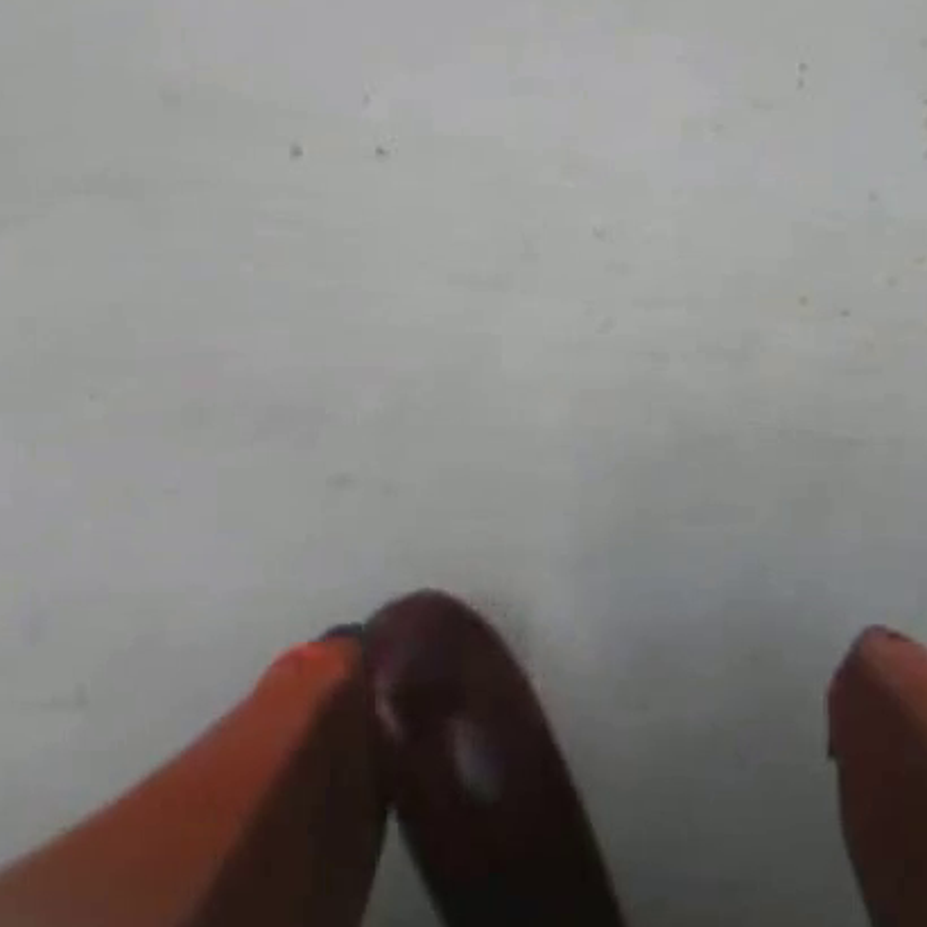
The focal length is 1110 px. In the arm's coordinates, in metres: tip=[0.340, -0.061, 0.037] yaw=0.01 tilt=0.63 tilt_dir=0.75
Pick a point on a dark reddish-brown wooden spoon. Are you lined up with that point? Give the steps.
Dark reddish-brown wooden spoon: pixel (469, 778)
Spot straight below the gripper: (472, 648)
Error right in the picture ~ -0.015 m
Error up in the picture ~ -0.007 m
Picture right, in the arm's axes = (cos(yaw), sin(yaw)) = (cos(0.01), sin(0.01)) = (1.000, 0.010)
Picture up, in the arm's axes = (-sin(yaw), cos(yaw)) = (-0.010, 1.000)
Move = error right * picture right + error up * picture up = -0.015 * (1.000, 0.010) + (-0.007) * (-0.010, 1.000) = (-0.015, -0.007) m
Target = tip + move = (0.340, -0.061) + (-0.015, -0.007) = (0.325, -0.068) m
Distance to move = sqrt((-0.015)**2 + (-0.007)**2) = 0.017 m
Lined up (within 0.02 m)? 0.017 < 0.02, so yes
